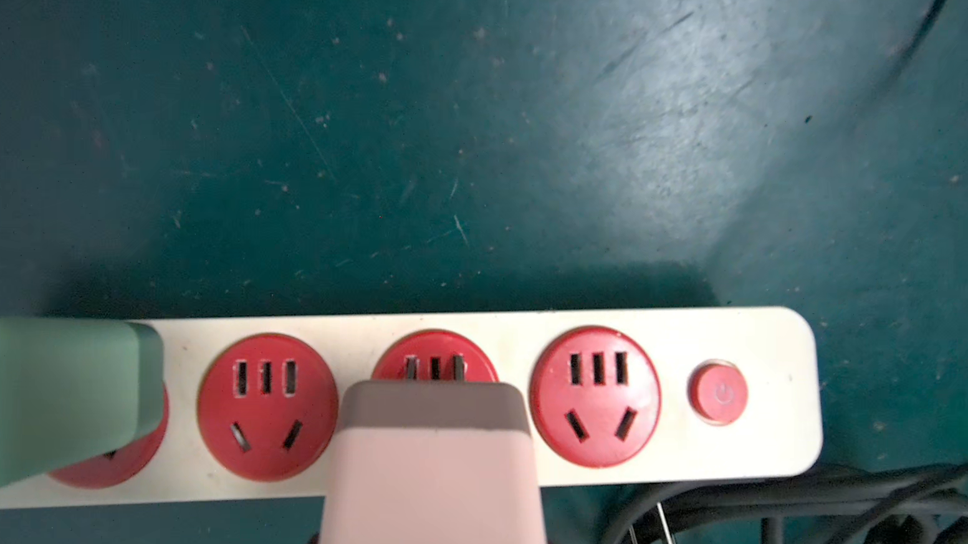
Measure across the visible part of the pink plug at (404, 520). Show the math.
Actual span ≈ 4.0 cm
Opposite edges: (322, 519), (543, 523)
Apparent span = √((543 − 322)² + (523 − 519)²) = 221 px
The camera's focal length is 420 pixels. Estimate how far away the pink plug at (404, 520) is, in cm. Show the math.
Depth = focal length × actual span ÷ apparent span = 420 × 4.0 ÷ 221 = 7.6 cm
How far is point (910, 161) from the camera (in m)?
0.130
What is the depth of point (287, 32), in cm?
10.4
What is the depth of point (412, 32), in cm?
10.6
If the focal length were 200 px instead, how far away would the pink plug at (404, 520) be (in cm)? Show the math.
Depth = focal length × actual span ÷ apparent span = 200 × 4.0 ÷ 221 = 3.6 cm
